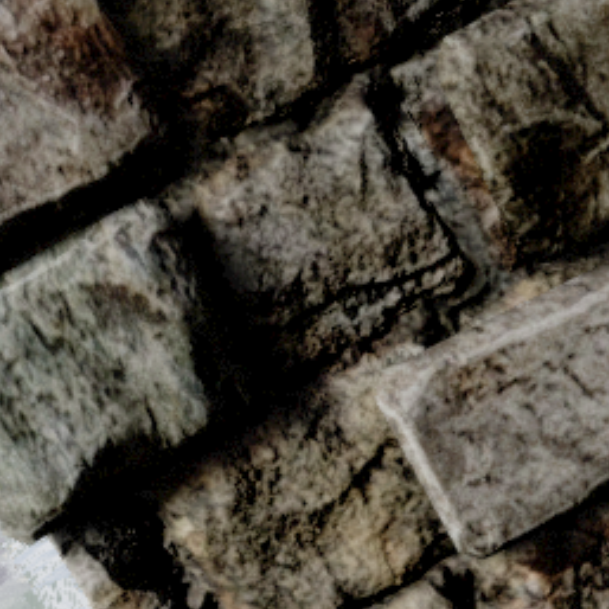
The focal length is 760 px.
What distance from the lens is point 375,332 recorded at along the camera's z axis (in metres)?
1.89

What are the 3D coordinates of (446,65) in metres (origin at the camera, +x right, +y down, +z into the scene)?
(0.33, -0.56, 1.82)

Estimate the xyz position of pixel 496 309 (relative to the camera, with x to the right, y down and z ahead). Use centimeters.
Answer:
(48, 2, 191)

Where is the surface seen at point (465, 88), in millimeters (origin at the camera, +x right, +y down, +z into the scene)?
(376, -498, 1807)

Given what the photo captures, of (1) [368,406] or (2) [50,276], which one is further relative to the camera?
(1) [368,406]

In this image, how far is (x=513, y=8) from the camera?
1.82 metres

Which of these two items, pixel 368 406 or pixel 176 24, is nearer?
pixel 176 24

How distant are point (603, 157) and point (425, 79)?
459mm

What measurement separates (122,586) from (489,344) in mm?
1113

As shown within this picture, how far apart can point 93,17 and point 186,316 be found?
2.30ft

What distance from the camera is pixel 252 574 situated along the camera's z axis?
75.8 inches

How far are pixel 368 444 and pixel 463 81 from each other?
35.6 inches

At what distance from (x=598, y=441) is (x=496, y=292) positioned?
453 millimetres

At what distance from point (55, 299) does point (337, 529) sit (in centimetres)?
91

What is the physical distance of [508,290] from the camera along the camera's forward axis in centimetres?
191

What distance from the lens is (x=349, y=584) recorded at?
195 centimetres

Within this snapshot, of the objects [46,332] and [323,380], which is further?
[323,380]

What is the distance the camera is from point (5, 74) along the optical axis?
67.9 inches

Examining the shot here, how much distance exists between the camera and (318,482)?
192 centimetres

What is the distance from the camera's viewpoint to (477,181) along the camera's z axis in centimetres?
188

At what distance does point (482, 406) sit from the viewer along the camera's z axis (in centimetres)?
186
